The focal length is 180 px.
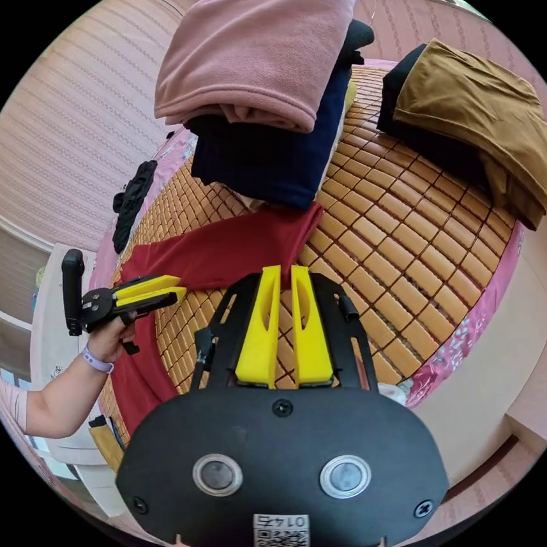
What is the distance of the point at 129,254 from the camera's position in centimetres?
61.4

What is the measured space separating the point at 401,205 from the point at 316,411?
21.1 cm

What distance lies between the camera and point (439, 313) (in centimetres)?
12.0

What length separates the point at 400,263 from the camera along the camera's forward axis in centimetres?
15.1

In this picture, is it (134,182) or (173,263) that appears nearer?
(173,263)

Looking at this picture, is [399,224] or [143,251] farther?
[143,251]

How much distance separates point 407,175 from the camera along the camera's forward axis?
0.527 ft

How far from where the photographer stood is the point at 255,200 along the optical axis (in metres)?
0.250

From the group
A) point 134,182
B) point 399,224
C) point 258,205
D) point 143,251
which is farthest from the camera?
point 134,182

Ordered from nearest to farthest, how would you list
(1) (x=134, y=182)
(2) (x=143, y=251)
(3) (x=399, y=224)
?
(3) (x=399, y=224)
(2) (x=143, y=251)
(1) (x=134, y=182)

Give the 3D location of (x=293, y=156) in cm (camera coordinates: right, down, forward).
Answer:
(2.2, -13.1, 17.5)

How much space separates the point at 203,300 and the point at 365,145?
351 mm

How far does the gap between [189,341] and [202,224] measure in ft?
0.758

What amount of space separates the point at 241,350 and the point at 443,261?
0.193 meters

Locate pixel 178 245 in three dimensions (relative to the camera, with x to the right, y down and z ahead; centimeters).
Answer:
(-20.2, -5.8, 34.8)

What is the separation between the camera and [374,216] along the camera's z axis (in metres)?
0.175

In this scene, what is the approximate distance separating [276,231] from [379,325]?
16.7 centimetres

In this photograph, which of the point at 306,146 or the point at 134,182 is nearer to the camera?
the point at 306,146

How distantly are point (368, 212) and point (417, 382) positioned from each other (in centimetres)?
18.8

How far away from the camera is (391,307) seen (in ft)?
0.483

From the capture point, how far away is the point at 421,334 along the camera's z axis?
0.411 feet

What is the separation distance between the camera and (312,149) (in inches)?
6.61

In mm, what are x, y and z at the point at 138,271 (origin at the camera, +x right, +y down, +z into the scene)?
(-403, -3, 451)
